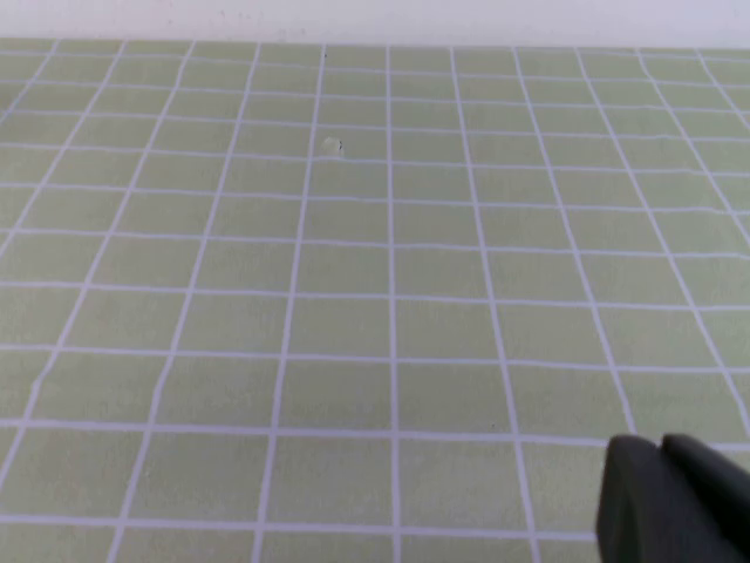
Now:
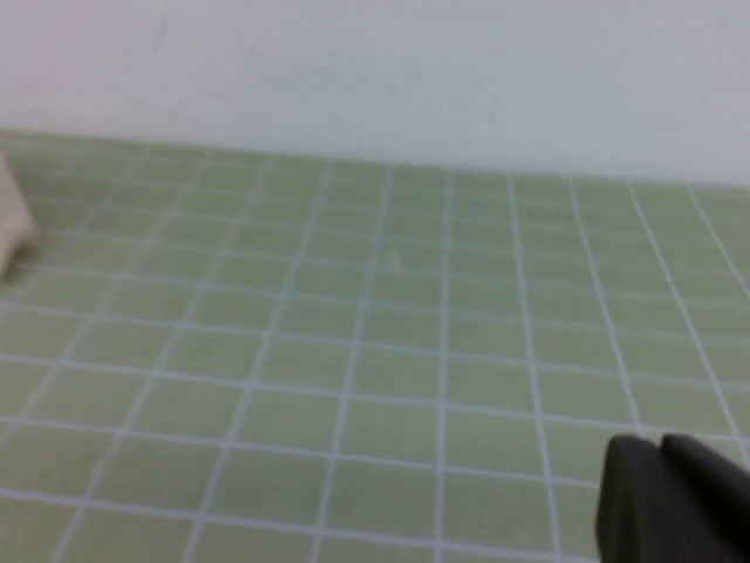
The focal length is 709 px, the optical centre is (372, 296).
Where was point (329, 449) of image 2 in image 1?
[273, 348]
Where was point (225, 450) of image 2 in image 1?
[163, 358]
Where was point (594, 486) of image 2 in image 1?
[545, 361]
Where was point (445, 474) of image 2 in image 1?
[394, 362]
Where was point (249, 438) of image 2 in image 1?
[187, 343]
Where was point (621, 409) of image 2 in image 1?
[571, 284]
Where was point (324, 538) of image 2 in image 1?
[272, 437]
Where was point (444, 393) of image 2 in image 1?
[391, 282]
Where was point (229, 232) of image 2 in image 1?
[152, 131]
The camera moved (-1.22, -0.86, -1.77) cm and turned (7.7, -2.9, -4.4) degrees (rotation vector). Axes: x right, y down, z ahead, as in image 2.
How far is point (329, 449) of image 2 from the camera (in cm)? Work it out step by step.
In image 1: (273, 348)
Lens distortion: small
Without the rotation = (273, 348) rotated by (-7.7, 2.9, 4.4) degrees = (300, 438)
Parallax in x = 300 − 329 = -29 px
Pixels from centre = 300 − 372 = -72 px
Depth = (focal length × move right − pixels from centre × move ahead) ÷ parallax = (709 × (-1.22) − (-72) × (-1.77)) ÷ (-29) = (-864.98 − 127.44) ÷ (-29) = -992.42 ÷ (-29) = 34.2 cm
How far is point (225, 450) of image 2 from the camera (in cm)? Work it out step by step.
In image 1: (163, 358)
Lens distortion: small
Without the rotation = (163, 358) rotated by (-7.7, 2.9, 4.4) degrees = (190, 439)
Parallax in x = 190 − 225 = -35 px
Pixels from centre = 190 − 372 = -182 px
Depth = (focal length × move right − pixels from centre × move ahead) ÷ parallax = (709 × (-1.22) − (-182) × (-1.77)) ÷ (-35) = (-864.98 − 322.14) ÷ (-35) = -1187.12 ÷ (-35) = 33.9 cm
